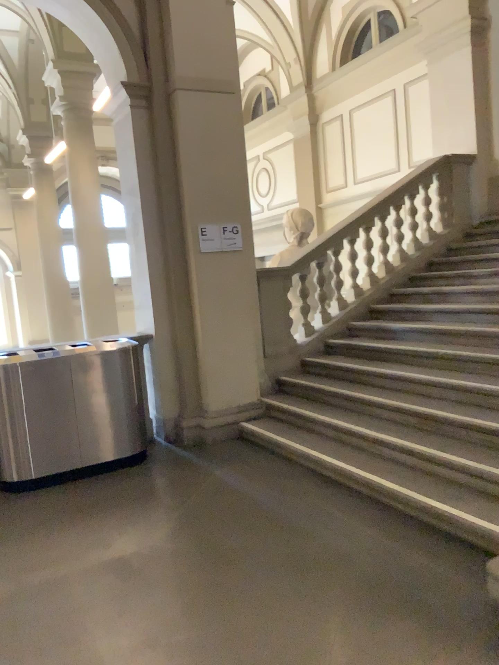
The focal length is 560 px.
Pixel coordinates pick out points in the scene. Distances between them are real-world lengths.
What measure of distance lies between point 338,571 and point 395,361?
2498mm

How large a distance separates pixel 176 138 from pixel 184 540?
3.46m

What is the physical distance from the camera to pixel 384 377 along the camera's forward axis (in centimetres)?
467

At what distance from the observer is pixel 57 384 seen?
4.25m

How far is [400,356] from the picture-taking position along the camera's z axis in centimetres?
490

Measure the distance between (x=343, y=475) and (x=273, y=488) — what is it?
1.60 ft

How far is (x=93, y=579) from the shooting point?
281cm

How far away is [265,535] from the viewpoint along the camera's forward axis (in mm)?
3115

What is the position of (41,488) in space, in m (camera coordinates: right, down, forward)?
(-1.56, 1.18, 4.16)

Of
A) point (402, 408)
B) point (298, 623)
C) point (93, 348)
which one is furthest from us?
point (93, 348)

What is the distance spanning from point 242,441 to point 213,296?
4.35 ft

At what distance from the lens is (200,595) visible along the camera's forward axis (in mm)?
2578

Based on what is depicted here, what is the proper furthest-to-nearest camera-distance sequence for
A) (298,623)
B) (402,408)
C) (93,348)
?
1. (93,348)
2. (402,408)
3. (298,623)

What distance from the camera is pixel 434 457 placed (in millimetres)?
3420

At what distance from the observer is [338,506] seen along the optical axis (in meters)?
3.42

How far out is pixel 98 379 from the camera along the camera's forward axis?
4398 millimetres

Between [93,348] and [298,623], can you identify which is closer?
[298,623]

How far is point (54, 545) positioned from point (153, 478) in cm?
108

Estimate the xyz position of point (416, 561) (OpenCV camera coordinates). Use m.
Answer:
(0.80, 1.12, 2.70)

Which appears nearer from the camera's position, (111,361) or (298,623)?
(298,623)

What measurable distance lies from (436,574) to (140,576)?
1.43 metres

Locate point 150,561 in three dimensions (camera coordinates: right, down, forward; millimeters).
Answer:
(-526, 1216, 2939)
